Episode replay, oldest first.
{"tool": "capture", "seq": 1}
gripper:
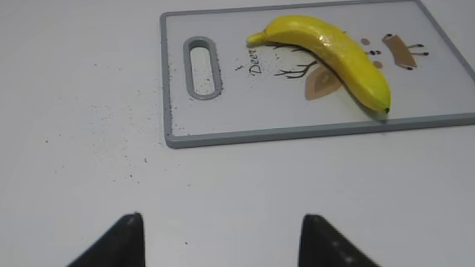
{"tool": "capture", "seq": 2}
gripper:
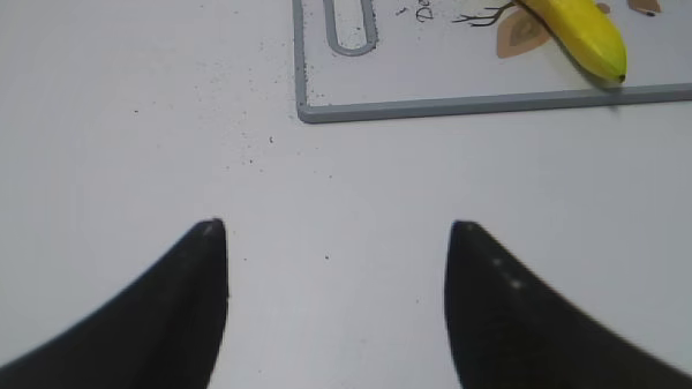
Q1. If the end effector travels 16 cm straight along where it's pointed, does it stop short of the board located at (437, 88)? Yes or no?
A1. Yes.

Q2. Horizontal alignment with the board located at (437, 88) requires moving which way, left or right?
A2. Right.

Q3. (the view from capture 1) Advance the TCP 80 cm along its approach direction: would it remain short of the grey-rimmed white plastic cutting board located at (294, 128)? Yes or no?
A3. No.

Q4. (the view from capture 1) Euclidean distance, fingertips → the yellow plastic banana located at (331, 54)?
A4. About 38.8 cm.

